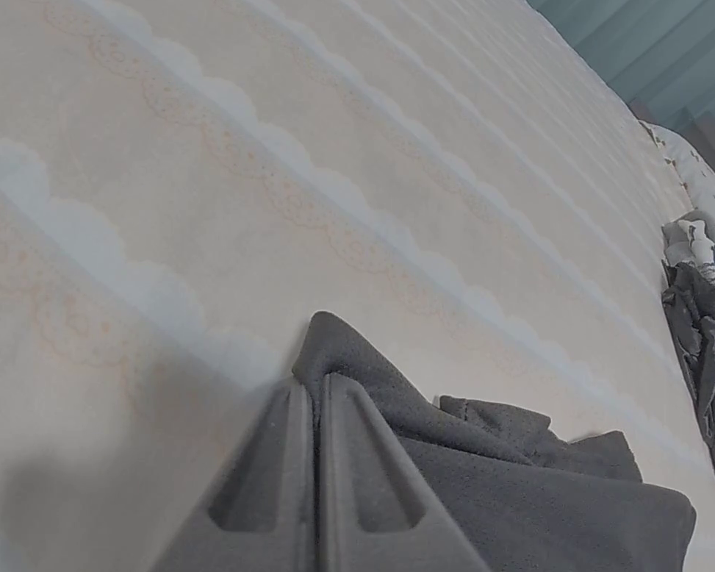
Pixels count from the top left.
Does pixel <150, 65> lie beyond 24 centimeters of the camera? no
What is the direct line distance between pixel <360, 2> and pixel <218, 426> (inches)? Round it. Straight line: 11 inches.
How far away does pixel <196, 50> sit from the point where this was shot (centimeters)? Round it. The depth is 13 centimeters.
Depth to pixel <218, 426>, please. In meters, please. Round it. 0.09 meters.
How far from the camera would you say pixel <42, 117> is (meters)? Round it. I'd say 0.08 meters.
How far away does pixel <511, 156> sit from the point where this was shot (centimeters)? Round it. Looks like 25 centimeters.
